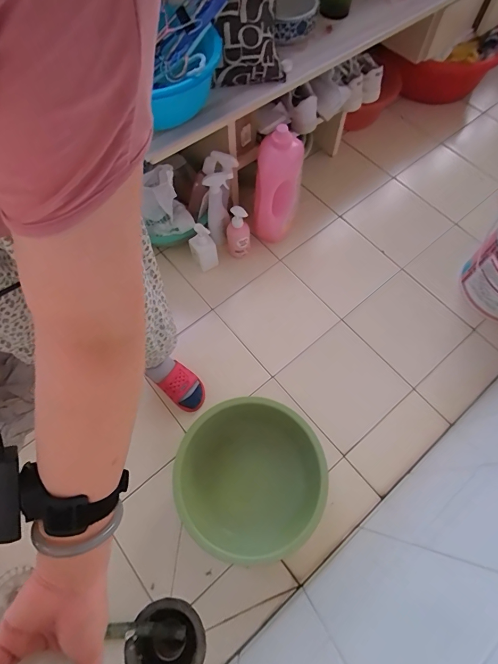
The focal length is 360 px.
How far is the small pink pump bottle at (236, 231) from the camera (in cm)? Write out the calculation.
Edge pixels: (238, 205), (238, 257)
Real size ≈ 17.0 cm
Size in the image = 257 - 205 = 52 px
Distance = focal length * real size / size in the image = 360 * 17.0 / 52 = 117.7 cm
